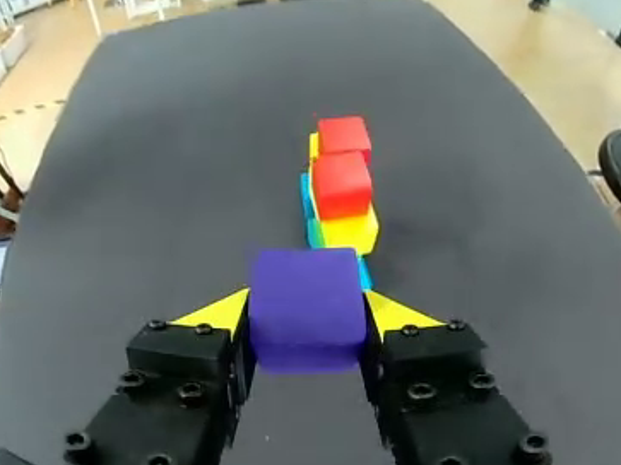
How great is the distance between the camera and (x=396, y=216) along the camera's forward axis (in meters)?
0.33

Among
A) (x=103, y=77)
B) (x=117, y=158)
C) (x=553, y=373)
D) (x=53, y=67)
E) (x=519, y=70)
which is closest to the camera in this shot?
(x=553, y=373)

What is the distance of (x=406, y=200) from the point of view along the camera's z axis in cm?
34.1

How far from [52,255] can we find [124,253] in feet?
0.30

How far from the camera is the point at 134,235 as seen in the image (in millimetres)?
322

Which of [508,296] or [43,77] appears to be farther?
[43,77]

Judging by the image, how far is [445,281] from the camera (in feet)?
0.96

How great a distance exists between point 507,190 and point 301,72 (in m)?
0.31

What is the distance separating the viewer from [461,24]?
6.813 ft

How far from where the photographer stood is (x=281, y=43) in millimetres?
506

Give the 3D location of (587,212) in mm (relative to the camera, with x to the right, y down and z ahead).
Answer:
(309, -6, 320)

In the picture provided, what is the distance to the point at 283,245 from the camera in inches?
12.49

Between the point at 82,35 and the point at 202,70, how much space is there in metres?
2.75

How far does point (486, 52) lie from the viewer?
6.179 feet

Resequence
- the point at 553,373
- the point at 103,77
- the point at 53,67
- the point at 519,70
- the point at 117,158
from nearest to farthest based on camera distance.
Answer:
1. the point at 553,373
2. the point at 117,158
3. the point at 103,77
4. the point at 519,70
5. the point at 53,67

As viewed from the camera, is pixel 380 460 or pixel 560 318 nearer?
pixel 380 460

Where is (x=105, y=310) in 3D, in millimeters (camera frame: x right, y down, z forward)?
(-179, 77, 280)

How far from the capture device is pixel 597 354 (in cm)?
23.8

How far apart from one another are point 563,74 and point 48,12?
4.84m

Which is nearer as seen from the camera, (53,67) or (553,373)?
(553,373)

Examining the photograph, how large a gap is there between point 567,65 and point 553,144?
7.514 ft

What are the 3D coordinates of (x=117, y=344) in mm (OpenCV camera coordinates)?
(-160, 101, 264)

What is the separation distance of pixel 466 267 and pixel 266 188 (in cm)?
20.2
